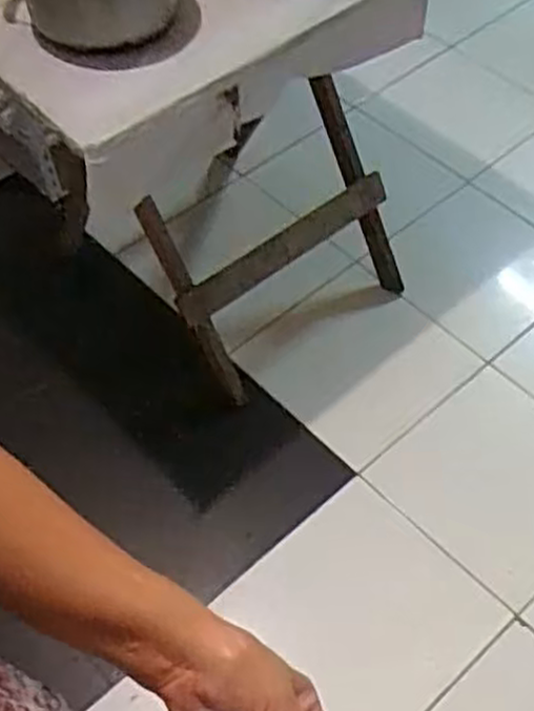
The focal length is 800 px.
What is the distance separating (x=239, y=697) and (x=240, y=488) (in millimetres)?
1042

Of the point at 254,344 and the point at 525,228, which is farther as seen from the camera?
the point at 525,228

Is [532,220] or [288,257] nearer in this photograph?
[288,257]

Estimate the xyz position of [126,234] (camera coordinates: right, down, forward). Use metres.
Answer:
(-0.289, -0.246, 1.713)

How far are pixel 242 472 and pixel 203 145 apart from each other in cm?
63.6

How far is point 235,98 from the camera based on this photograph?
44.79 inches

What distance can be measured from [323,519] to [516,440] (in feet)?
1.348

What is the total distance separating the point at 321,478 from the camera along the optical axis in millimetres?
1488

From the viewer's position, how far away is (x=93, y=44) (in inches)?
42.20

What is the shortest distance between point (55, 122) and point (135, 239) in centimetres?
69.9

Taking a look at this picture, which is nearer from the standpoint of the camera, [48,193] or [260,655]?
[260,655]

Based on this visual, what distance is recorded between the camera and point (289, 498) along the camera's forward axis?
1464 millimetres

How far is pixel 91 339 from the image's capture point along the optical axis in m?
1.712

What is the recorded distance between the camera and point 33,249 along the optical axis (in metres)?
1.834

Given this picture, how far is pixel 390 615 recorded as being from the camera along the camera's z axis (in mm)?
1352

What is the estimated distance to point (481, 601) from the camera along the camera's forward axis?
4.412 feet

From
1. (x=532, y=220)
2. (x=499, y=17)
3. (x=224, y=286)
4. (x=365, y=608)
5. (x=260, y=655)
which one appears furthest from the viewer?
(x=499, y=17)

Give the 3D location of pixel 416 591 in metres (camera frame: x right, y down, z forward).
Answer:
(0.264, 0.416, 1.366)

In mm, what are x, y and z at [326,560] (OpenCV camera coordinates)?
(107, 368, 1403)

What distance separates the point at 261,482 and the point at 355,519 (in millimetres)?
190

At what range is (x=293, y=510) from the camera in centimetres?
145.5

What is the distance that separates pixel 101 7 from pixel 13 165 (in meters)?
0.967

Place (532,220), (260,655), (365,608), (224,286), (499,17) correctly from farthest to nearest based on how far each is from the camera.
(499,17), (532,220), (224,286), (365,608), (260,655)
